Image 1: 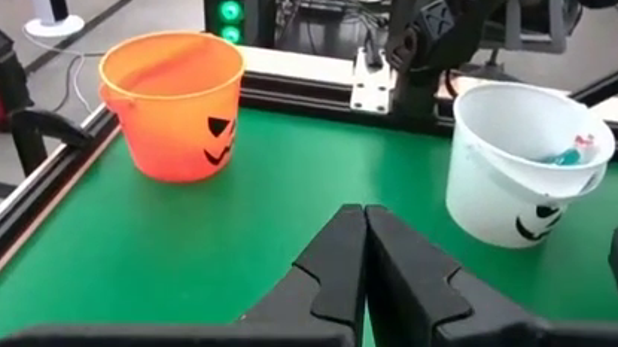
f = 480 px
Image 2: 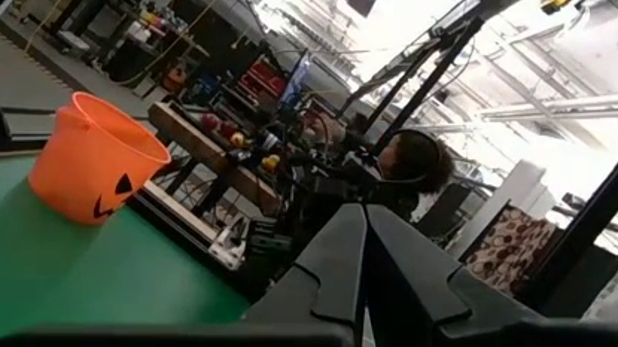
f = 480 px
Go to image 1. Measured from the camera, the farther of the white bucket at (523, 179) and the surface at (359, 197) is the surface at (359, 197).
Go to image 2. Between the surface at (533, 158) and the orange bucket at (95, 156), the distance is 4962 mm.
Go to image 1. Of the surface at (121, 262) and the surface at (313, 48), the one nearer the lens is the surface at (121, 262).
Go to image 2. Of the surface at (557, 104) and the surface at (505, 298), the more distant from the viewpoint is the surface at (557, 104).
